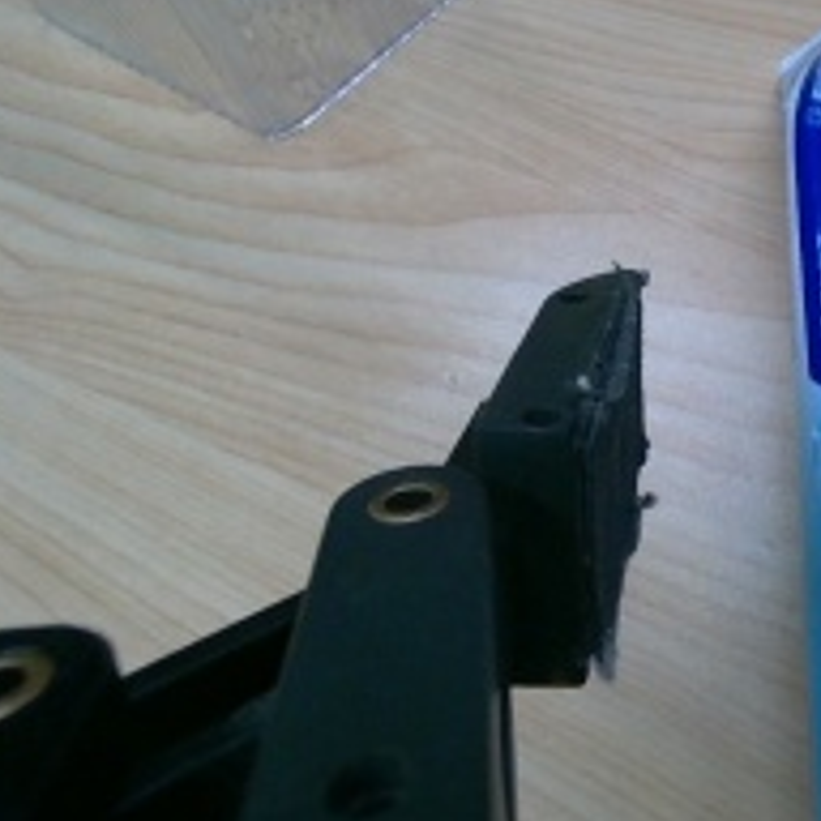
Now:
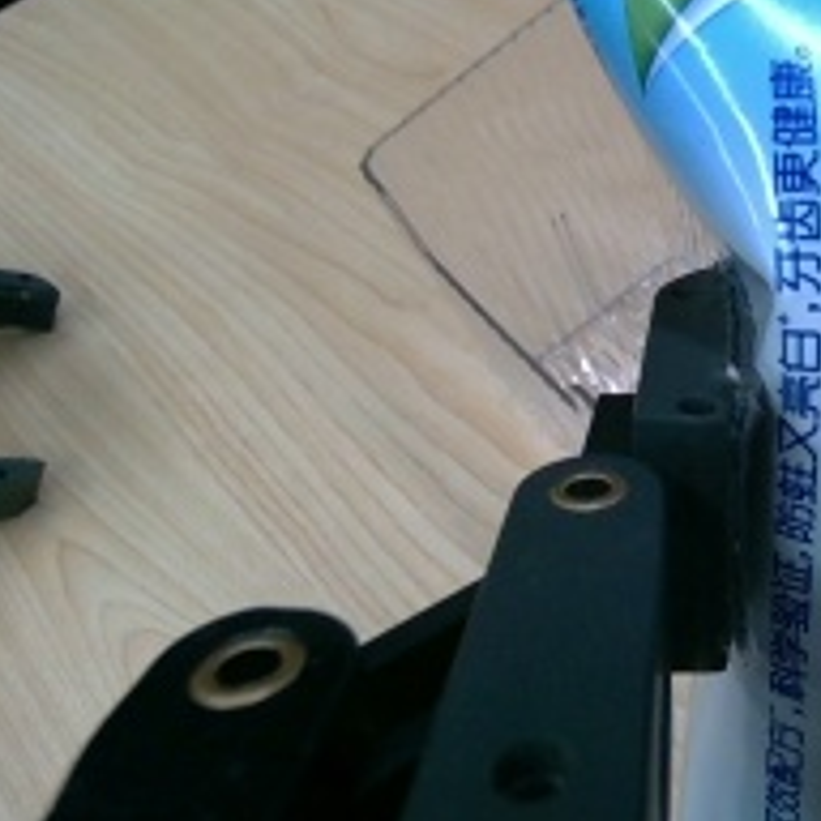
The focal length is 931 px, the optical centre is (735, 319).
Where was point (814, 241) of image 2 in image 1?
moved
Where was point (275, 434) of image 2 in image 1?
out of view
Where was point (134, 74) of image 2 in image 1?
out of view
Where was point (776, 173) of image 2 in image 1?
moved
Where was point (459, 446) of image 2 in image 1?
out of view
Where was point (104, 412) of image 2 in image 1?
out of view
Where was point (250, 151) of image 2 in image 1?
out of view
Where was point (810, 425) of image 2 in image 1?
moved
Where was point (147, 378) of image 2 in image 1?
out of view
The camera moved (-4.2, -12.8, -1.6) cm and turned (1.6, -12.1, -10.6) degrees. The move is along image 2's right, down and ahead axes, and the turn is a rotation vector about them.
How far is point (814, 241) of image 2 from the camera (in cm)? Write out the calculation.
Match in image 1: it moved, so can't triangulate
Estimated depth ~ 8.0 cm
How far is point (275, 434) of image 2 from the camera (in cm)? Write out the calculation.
Match in image 1: out of view, so can't triangulate
Estimated depth ~ 30.9 cm
